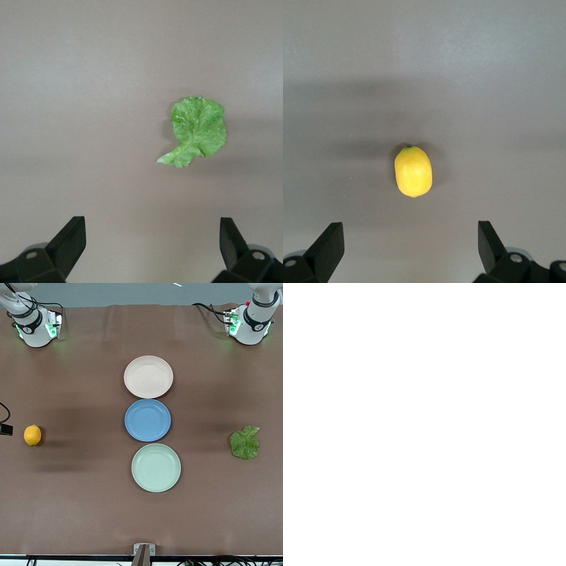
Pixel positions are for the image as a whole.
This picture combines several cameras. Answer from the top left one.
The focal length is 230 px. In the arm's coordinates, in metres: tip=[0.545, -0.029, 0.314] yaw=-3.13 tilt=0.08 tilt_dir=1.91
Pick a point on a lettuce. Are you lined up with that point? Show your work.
Lettuce: pixel (199, 128)
Where the gripper would land: (158, 149)
Offset right in the picture ~ 0.085 m
Offset up in the picture ~ 0.042 m
Picture right, in the arm's axes = (cos(yaw), sin(yaw)) = (cos(-3.13), sin(-3.13)) = (-1.000, -0.012)
Picture up, in the arm's axes = (-sin(yaw), cos(yaw)) = (0.012, -1.000)
Move = offset right * picture right + offset up * picture up = 0.085 * (-1.000, -0.012) + 0.042 * (0.012, -1.000) = (-0.084, -0.043) m
Goal = tip + move = (0.545, -0.029) + (-0.084, -0.043) = (0.461, -0.072) m
Distance to move = sqrt((-0.084)**2 + (-0.043)**2) = 0.094 m
Lined up (within 0.02 m)? 0.094 >= 0.02, so no
